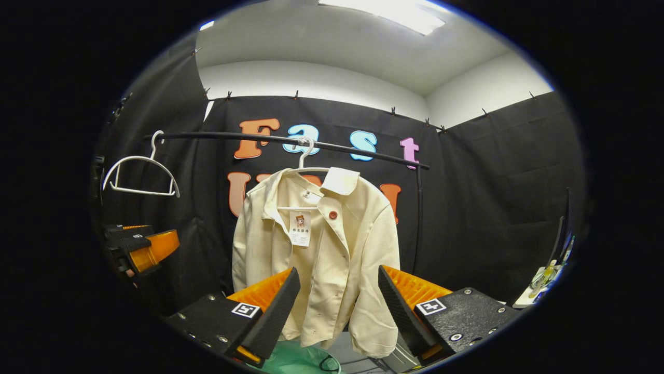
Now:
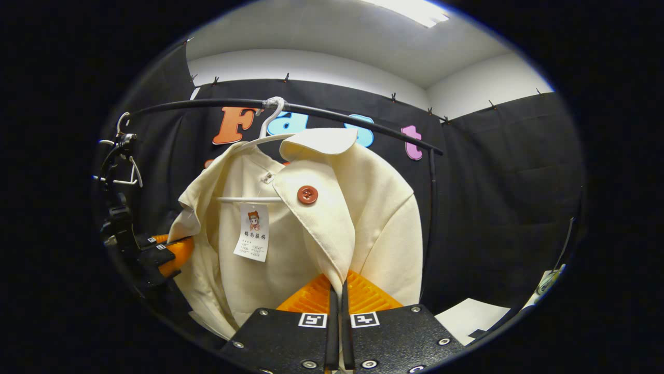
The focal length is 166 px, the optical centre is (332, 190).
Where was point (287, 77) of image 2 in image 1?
[297, 94]
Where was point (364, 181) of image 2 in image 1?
[364, 198]
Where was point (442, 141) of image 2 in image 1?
[438, 149]
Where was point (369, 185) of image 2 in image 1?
[366, 200]
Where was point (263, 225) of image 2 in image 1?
[307, 224]
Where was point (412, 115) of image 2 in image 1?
[410, 127]
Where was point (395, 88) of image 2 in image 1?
[395, 99]
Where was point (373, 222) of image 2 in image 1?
[370, 219]
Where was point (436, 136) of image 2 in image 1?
[433, 146]
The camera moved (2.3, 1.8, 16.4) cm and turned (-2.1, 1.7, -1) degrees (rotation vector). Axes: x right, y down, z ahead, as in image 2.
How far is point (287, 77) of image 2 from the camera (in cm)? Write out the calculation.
Same point in image 1: (297, 94)
Lens distortion: too large to triangulate
Depth ≈ 92.3 cm
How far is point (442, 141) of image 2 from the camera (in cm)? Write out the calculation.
Same point in image 1: (438, 149)
Lens distortion: too large to triangulate
Depth ≈ 113.9 cm
